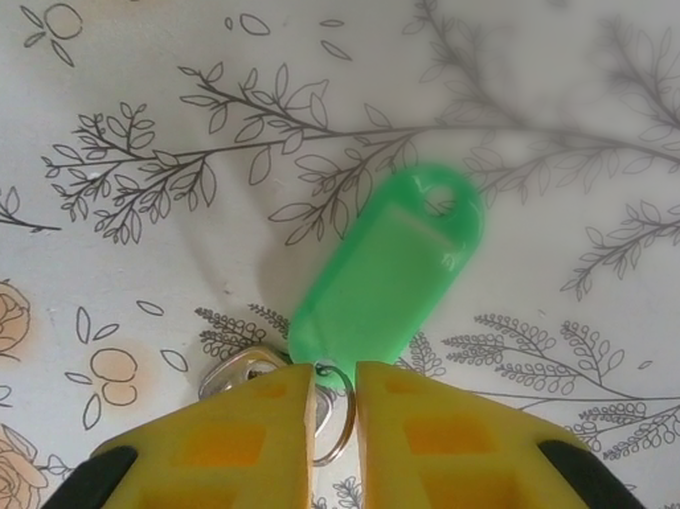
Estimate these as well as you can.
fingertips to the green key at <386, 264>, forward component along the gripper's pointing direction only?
0.012 m
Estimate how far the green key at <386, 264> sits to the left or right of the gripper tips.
right 0.009 m
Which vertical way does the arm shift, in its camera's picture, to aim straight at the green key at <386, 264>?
up
